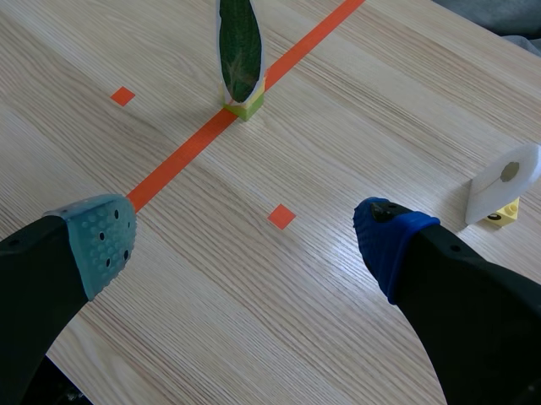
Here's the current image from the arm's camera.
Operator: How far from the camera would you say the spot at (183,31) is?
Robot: 40.5cm
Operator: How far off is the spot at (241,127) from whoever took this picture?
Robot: 35.7cm
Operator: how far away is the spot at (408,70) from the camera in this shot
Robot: 41.2cm
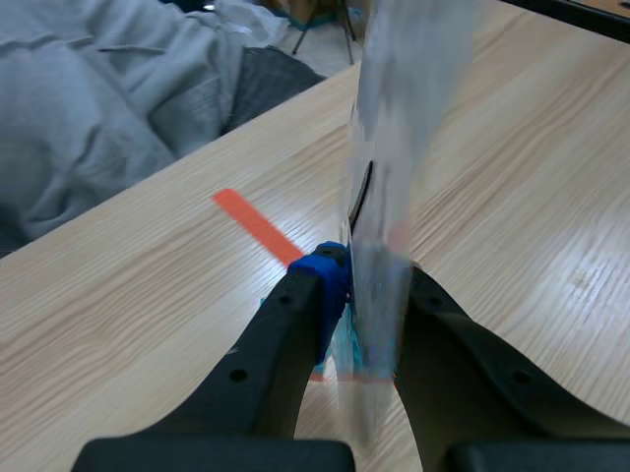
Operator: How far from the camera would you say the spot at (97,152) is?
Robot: 41.1cm
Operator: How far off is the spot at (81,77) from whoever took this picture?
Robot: 42.1cm
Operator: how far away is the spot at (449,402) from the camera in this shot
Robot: 8.3cm
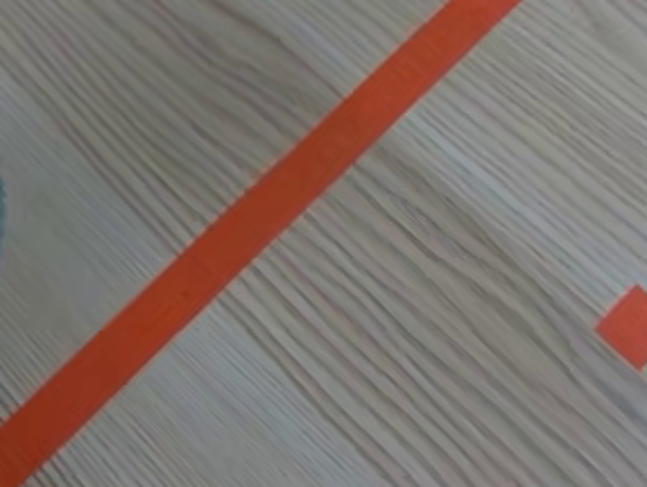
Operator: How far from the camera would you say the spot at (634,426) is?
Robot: 26.6cm
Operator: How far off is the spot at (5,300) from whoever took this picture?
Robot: 31.9cm
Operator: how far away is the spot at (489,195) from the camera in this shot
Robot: 29.6cm
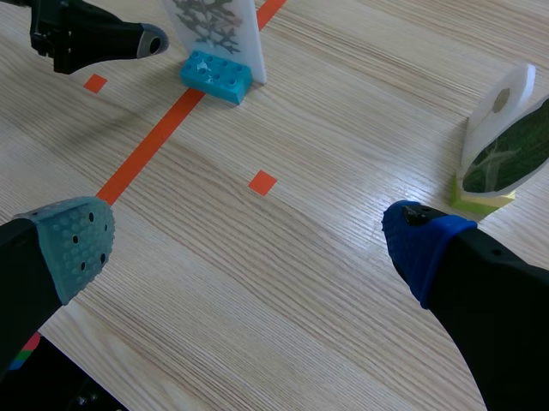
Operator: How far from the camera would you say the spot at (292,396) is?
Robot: 25.6cm
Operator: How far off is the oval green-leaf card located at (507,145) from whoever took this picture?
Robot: 22.5cm
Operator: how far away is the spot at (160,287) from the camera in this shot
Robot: 28.6cm
